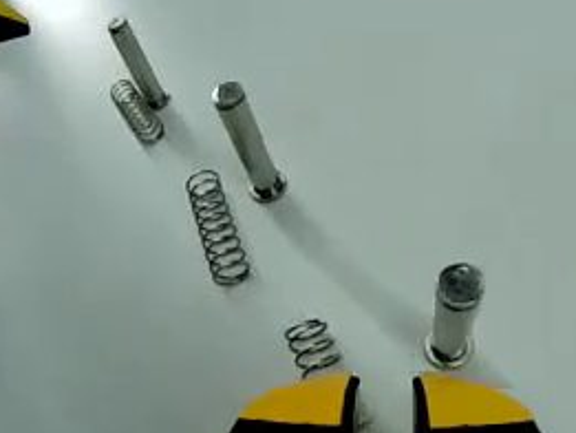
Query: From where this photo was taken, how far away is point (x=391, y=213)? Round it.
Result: 0.18 m.
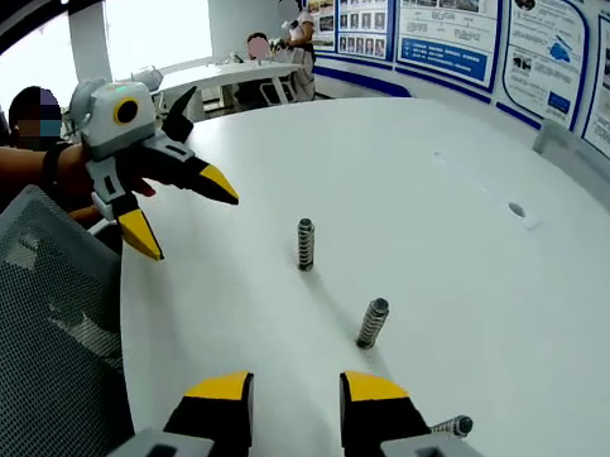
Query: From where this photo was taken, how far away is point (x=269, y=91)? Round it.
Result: 2.15 m.
